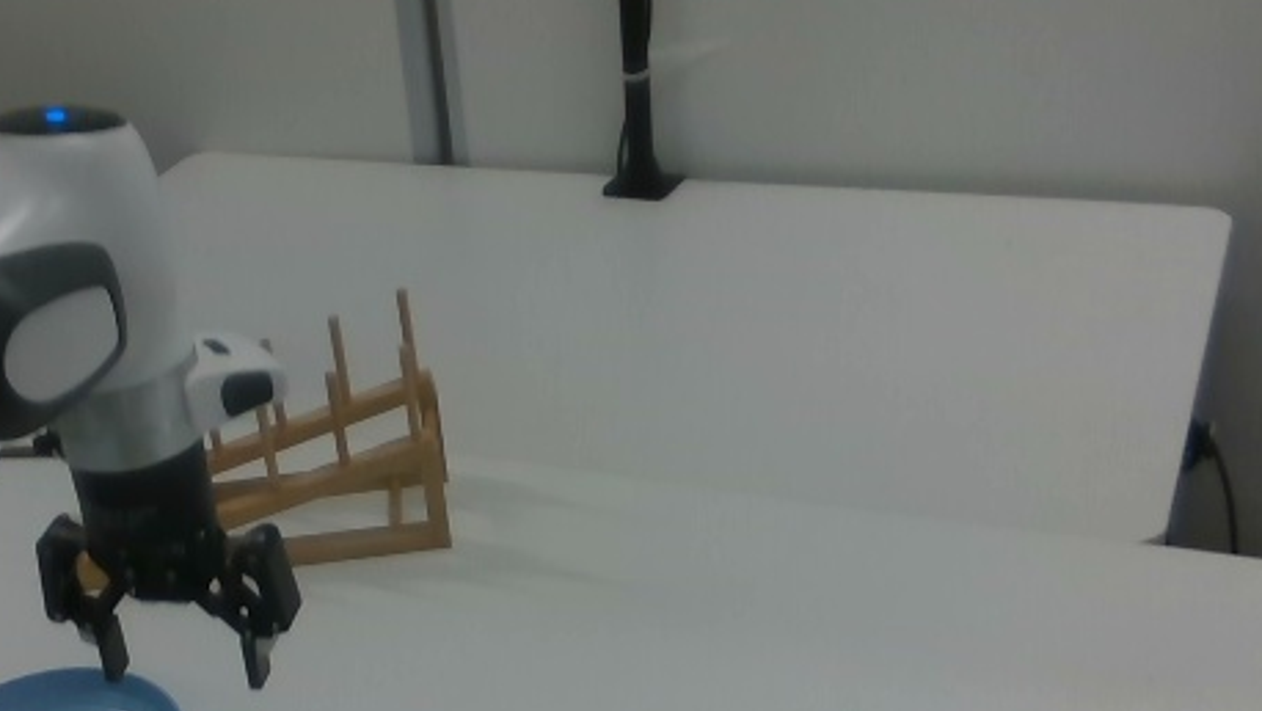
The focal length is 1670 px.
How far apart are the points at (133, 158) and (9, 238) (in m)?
0.083
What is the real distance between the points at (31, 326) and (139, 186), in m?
0.104
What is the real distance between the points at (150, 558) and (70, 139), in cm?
25.4
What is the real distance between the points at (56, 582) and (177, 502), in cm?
11.3
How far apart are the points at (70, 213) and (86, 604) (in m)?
0.279
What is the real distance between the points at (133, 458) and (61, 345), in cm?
10.6
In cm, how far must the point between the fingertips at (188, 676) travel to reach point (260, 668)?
5.3
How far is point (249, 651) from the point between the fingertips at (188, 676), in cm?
5.7
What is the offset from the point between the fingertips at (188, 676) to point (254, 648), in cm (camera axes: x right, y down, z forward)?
4.3, -1.9, -3.4
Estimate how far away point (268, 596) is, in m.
0.941
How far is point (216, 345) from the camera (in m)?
0.916
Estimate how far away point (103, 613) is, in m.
0.979
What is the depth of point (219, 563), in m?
0.941
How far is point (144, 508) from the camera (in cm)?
90.0
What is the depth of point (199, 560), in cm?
94.0
